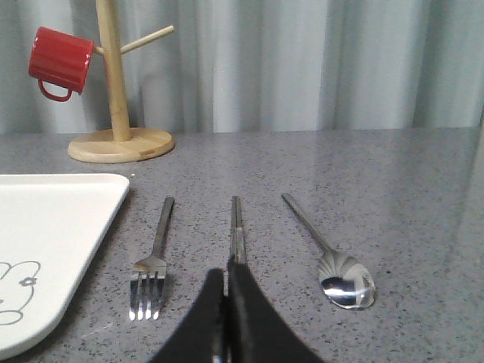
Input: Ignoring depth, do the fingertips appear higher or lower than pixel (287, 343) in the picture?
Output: higher
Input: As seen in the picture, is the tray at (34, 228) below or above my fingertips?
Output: above
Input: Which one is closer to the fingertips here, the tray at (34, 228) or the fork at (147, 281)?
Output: the fork
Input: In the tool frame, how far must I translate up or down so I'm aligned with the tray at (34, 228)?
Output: 9.0 centimetres down
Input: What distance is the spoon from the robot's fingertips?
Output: ~17.6 centimetres
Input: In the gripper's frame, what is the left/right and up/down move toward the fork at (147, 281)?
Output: 5.3 centimetres left, 8.0 centimetres down
